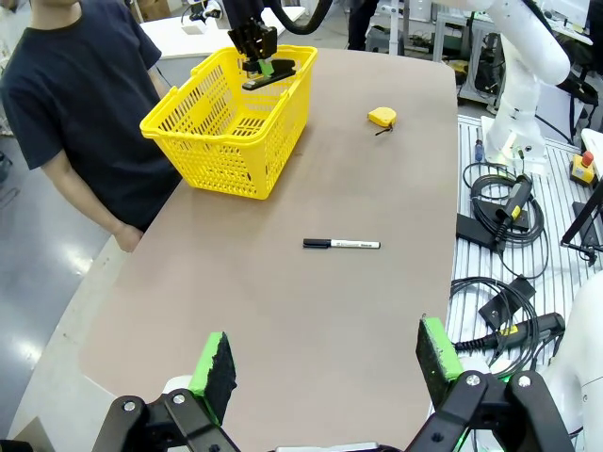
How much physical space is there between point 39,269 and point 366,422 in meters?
2.268

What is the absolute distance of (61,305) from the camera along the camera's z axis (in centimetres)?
159.5

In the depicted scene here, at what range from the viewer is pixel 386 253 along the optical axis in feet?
1.916

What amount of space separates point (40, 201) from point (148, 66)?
2197 mm

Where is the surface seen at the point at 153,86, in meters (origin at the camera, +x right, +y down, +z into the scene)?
(-0.406, -0.396, 0.830)

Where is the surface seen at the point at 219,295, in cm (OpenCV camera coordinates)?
(-13.7, 11.4, 56.5)

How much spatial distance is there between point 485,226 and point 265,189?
0.535m

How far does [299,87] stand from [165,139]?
274mm

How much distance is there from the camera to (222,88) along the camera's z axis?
2.549ft

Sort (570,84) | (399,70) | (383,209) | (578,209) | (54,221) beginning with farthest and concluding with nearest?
(54,221) > (570,84) > (399,70) > (578,209) > (383,209)

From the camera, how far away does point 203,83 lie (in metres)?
0.705

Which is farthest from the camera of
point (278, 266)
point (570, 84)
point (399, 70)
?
point (570, 84)

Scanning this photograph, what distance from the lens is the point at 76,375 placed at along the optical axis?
131.6cm

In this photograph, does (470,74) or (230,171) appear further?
(470,74)

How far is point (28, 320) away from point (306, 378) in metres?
1.996

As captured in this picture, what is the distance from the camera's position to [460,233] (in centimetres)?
74.6

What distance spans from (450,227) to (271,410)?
45.0cm

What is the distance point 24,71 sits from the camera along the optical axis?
49.5cm

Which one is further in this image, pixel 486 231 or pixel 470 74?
pixel 470 74

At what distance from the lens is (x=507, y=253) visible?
71.0cm

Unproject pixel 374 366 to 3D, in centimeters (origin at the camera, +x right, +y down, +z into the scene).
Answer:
(11.1, 20.5, 47.0)

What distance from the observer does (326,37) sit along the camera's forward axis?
328.1cm

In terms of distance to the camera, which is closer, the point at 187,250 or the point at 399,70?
the point at 187,250
